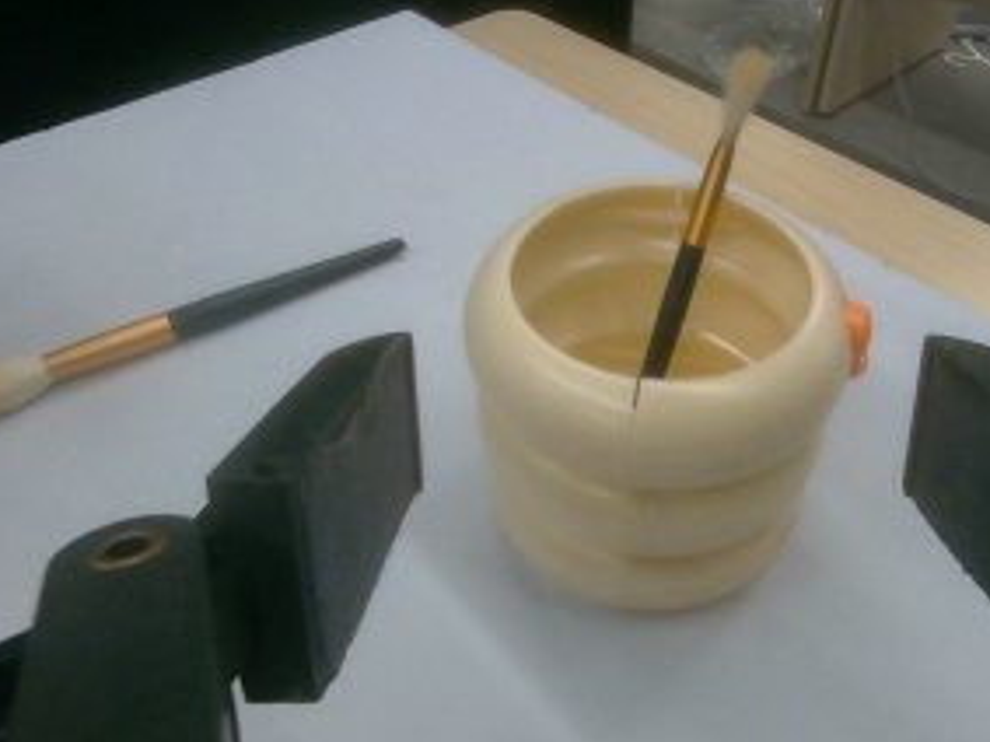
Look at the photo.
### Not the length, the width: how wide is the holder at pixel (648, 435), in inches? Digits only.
3.6

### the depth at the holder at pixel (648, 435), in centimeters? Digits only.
17.2

